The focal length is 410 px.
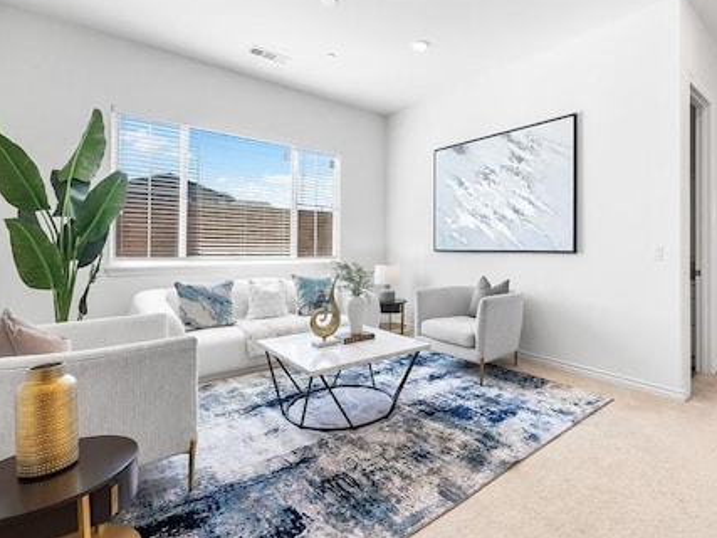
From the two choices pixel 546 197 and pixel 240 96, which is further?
pixel 240 96

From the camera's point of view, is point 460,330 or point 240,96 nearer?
point 460,330

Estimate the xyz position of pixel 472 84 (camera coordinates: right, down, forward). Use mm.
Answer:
(1291, -2037, 4334)

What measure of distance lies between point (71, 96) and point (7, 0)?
70cm

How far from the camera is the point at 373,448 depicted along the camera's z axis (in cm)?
235

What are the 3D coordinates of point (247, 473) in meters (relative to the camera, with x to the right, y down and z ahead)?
(-0.51, 1.00, 2.21)

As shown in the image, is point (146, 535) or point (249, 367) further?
point (249, 367)

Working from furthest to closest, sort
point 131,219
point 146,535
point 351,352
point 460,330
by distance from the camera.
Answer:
point 131,219, point 460,330, point 351,352, point 146,535

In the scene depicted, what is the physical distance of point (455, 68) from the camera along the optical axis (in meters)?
4.05

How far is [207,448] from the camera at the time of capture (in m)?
2.51

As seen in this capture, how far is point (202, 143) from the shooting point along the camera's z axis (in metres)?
4.46

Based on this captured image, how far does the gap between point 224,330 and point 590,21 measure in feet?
13.1

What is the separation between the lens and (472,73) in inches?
164

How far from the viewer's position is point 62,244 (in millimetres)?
3064

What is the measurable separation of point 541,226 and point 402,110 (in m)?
2.72

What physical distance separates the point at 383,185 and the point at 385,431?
383cm

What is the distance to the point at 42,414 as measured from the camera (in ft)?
4.43

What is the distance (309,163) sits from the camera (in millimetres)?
5164

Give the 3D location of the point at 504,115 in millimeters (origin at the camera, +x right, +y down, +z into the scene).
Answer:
(1519, -1577, 3972)

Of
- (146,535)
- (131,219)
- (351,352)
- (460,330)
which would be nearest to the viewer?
(146,535)

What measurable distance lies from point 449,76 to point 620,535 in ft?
13.7

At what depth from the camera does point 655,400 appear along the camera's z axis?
271 centimetres

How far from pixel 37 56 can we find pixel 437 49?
3.22 metres
